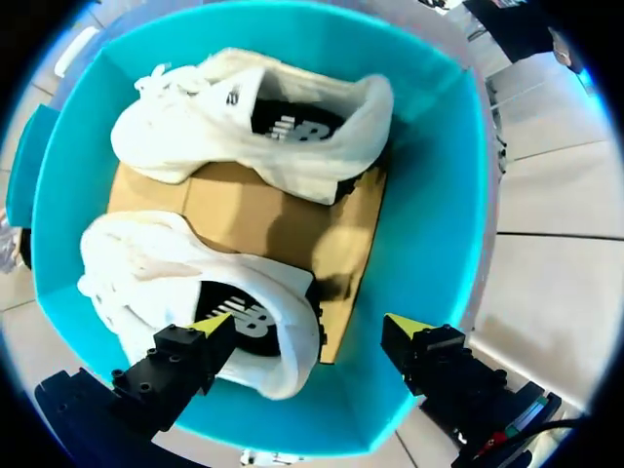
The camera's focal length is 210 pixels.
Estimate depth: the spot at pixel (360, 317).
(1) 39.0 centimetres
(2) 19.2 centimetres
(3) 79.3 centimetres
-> (2)
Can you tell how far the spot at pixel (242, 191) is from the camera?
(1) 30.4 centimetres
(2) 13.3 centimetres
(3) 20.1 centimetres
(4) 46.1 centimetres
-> (3)
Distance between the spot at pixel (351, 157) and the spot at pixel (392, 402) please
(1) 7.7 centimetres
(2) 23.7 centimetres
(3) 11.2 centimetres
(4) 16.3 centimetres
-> (4)
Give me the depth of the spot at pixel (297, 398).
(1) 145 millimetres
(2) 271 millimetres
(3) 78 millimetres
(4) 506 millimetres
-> (1)
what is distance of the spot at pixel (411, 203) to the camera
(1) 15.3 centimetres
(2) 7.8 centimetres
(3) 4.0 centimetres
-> (1)
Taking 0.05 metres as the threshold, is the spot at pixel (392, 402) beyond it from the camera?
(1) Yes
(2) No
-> (1)
